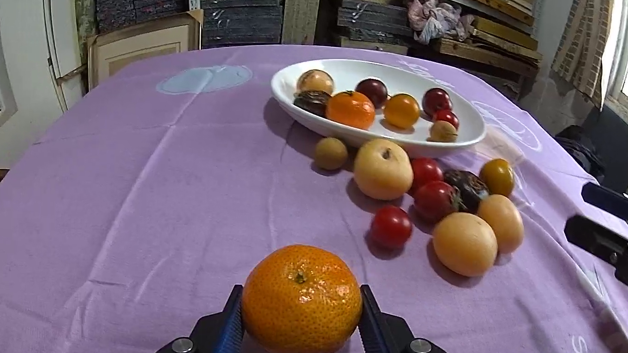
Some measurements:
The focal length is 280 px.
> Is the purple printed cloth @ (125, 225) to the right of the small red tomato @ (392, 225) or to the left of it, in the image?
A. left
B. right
A. left
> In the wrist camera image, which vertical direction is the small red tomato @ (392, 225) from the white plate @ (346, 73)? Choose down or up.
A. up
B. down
B. down
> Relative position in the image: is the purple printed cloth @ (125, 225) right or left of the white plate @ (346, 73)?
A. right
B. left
B. left
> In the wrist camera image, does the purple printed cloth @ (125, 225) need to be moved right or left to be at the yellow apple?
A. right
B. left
A. right
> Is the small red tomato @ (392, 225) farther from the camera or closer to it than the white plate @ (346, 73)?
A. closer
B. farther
A. closer
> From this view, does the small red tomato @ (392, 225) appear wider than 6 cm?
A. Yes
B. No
B. No
